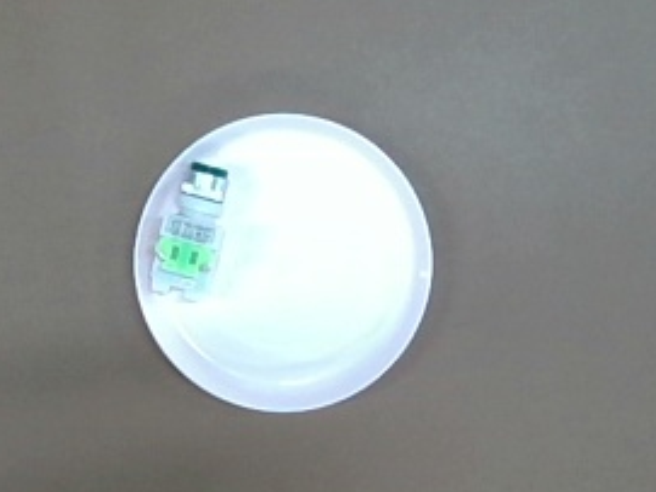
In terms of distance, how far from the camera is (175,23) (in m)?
0.591

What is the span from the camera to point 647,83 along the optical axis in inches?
23.56

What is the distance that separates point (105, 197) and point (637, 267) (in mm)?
340

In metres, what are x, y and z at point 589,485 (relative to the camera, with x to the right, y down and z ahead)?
(0.170, 0.156, 0.606)

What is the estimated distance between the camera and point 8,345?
23.40 inches

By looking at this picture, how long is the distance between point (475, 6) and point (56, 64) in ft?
0.860

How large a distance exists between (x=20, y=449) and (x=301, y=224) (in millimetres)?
235

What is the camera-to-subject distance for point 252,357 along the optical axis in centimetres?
59.7

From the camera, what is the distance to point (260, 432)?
23.64 inches

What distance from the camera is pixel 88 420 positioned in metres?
0.597

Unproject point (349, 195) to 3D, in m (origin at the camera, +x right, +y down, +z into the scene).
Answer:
(0.013, -0.031, 0.594)

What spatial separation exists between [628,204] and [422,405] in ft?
0.593

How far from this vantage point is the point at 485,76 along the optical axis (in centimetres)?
59.6

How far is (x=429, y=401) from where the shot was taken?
1.975 feet

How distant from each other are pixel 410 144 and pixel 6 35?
0.858 feet

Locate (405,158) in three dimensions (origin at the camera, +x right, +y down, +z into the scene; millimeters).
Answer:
(48, -53, 597)

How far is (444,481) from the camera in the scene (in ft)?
1.982
